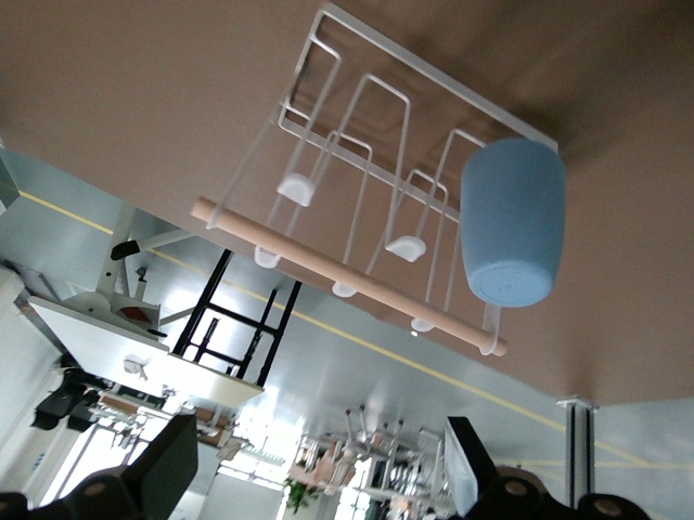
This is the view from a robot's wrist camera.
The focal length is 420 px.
**Along whichever side is longest, how long is the cup? Answer in centimetres.**
11.6 centimetres

**Edge to edge, how wide is the cup? Answer in centimetres.**
6.8 centimetres

**What distance is the cup from the camera at? Answer in centimetres.**
26.6 centimetres

